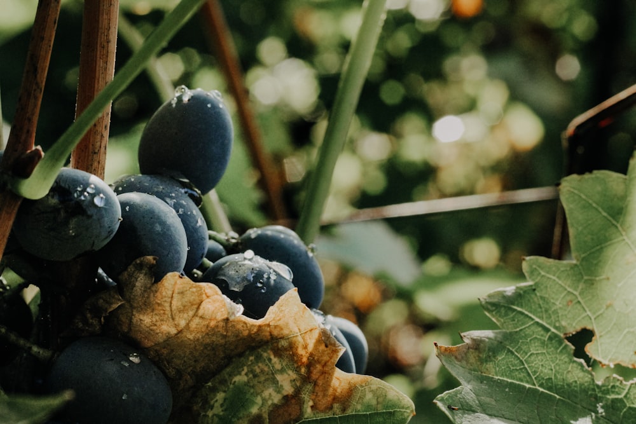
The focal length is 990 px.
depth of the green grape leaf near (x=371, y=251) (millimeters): 281
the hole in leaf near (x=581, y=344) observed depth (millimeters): 200
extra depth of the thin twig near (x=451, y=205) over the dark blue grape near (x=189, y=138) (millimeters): 102
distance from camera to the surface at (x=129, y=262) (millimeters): 131
